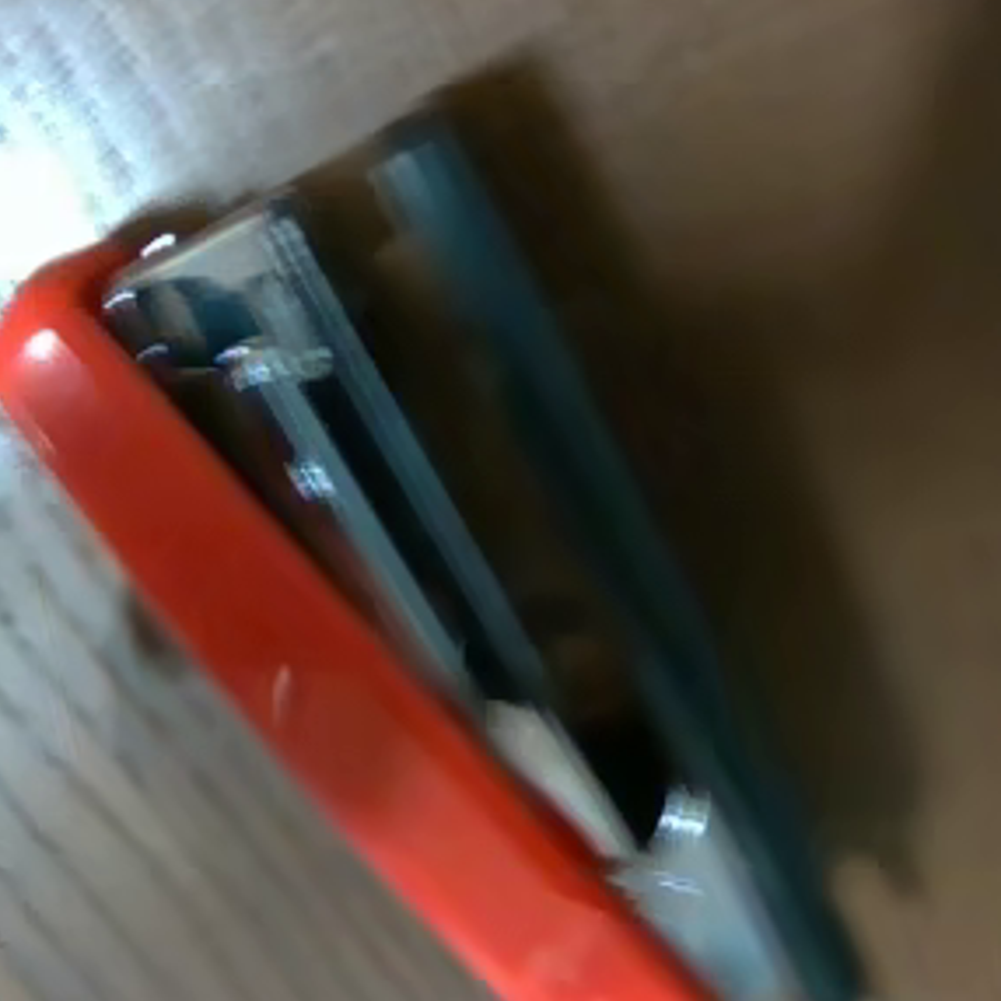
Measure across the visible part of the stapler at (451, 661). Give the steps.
Physical size ≈ 3.6 cm
Edges: (282, 761), (659, 539)
Size in pixels = √((659 − 282)² + (761 − 539)²) = 438 px
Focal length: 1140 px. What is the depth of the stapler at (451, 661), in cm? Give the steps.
Distance from the camera = focal length × physical size ÷ size in pixels = 1140 × 3.6 ÷ 438 = 9.4 cm
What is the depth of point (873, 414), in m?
0.10
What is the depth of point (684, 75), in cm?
9.3
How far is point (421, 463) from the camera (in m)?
0.09
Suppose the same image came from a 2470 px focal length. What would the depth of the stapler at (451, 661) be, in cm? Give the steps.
Distance from the camera = focal length × physical size ÷ size in pixels = 2470 × 3.6 ÷ 438 = 20.3 cm
